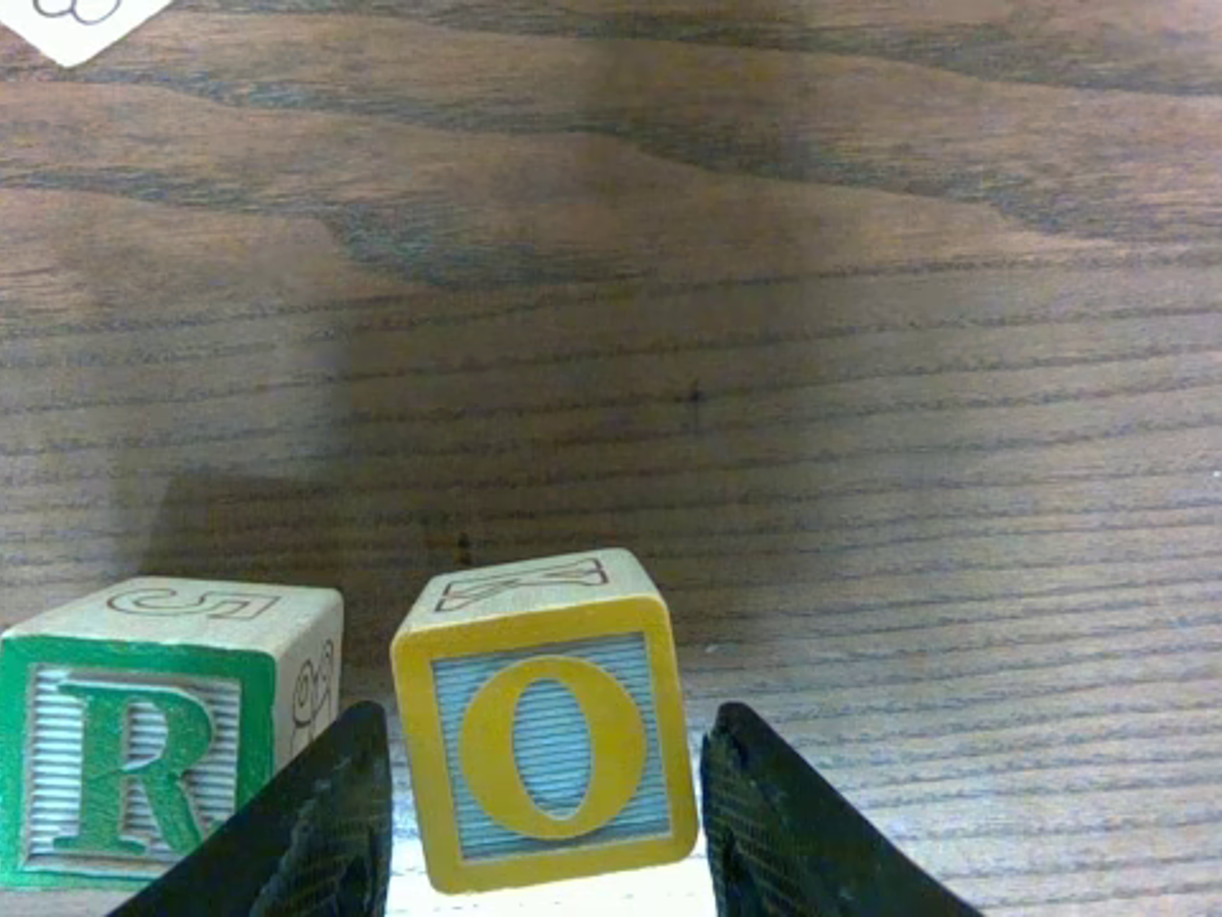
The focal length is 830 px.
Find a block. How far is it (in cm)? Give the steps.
Position in the image: (538, 683)
Edges: (407, 742), (681, 698)
Size in the image = √((681 - 407)² + (742 - 698)²) = 278 px
Physical size ≈ 2.9 cm
Depth = focal length × physical size / size in the image = 830 × 2.9 / 278 = 8.7 cm
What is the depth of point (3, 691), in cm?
8.7
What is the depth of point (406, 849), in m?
0.12
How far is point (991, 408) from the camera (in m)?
0.12
